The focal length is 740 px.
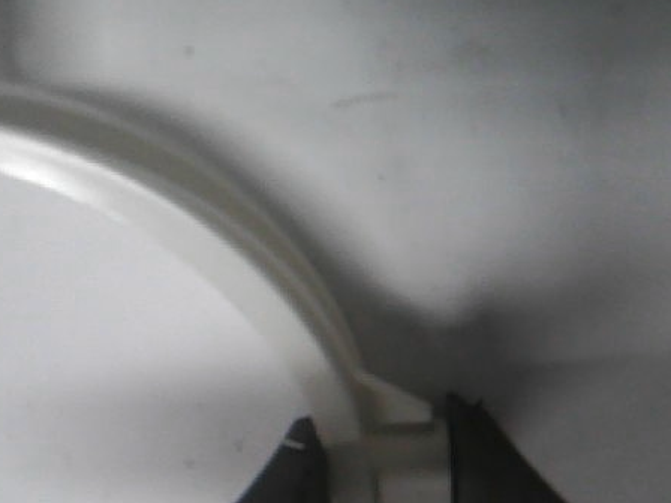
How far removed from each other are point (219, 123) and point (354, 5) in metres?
0.03

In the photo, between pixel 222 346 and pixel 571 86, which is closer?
pixel 571 86

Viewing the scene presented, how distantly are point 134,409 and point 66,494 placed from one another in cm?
2.5

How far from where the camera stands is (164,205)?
114mm

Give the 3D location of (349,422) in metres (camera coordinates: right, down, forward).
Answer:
(0.002, 0.027, 0.115)

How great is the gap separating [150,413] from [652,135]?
9.9 centimetres

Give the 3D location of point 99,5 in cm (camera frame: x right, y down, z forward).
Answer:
(-3.6, -3.8, 11.8)

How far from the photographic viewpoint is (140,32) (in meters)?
0.12

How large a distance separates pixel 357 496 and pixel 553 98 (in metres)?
0.07

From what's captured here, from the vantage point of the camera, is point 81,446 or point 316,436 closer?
point 316,436

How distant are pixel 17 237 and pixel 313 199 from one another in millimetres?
51

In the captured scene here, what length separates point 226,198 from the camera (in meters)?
0.12

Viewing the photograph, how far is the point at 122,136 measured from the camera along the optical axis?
0.395ft

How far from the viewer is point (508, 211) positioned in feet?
0.38

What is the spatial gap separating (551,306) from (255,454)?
60mm

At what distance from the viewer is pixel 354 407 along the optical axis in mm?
115

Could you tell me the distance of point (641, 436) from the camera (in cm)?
12.4

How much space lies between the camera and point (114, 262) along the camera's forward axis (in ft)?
0.42

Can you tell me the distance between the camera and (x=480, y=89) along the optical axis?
0.11 m

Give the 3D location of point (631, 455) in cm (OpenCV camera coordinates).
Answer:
(5.1, 3.6, 12.5)
